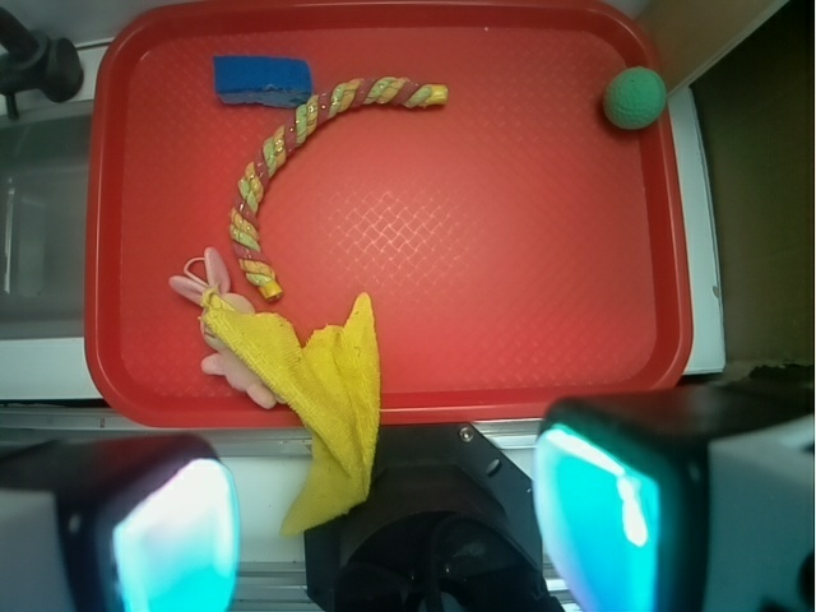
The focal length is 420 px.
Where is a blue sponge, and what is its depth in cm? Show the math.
Location: (262, 80)
Edges: (214, 82), (311, 82)
Apparent span = 311 - 214 = 97 px
Physical span ≈ 6.7 cm
Distance = focal length × physical span / apparent span = 420 × 6.7 / 97 = 29.0 cm
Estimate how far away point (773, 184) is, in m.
0.245
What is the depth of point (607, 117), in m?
0.294
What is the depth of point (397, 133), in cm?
29.2
